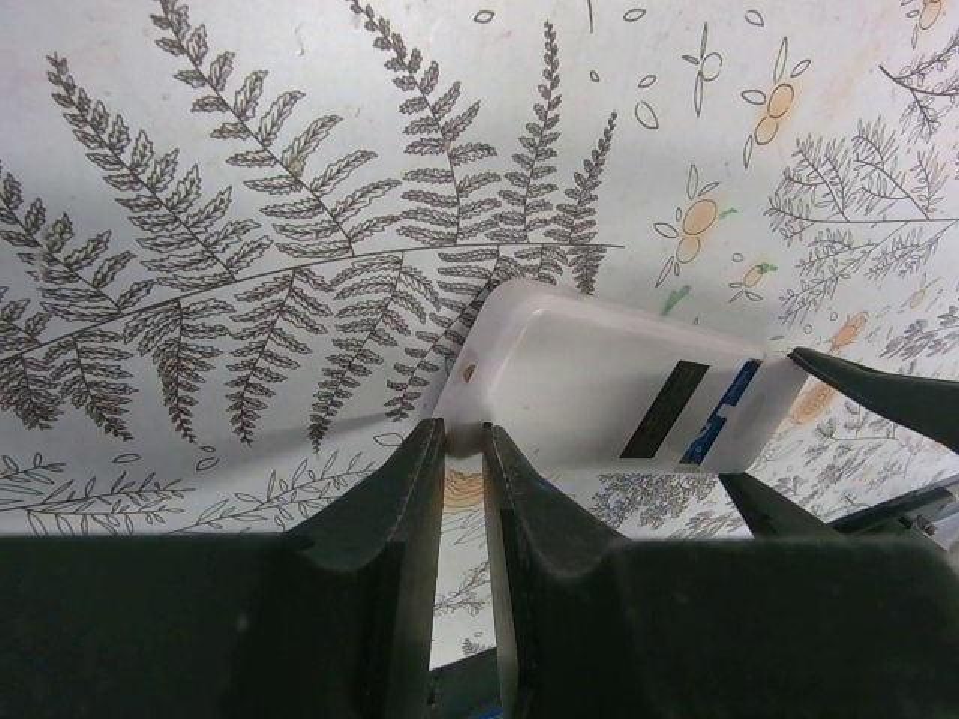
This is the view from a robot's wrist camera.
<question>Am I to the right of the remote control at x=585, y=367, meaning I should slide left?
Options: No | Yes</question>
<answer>No</answer>
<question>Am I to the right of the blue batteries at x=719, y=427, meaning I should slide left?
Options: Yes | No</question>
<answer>No</answer>
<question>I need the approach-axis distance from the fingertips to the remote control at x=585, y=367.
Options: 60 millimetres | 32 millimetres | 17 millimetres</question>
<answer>17 millimetres</answer>
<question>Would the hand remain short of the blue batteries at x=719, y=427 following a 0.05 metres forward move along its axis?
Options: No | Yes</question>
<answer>No</answer>
